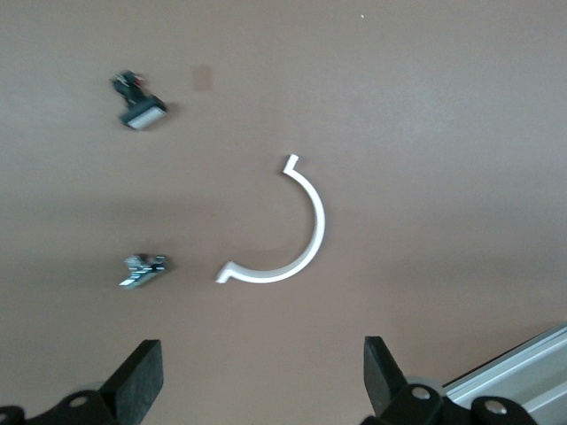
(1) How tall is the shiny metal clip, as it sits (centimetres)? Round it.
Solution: Approx. 2cm.
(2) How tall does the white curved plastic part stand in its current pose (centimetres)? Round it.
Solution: Approx. 2cm.
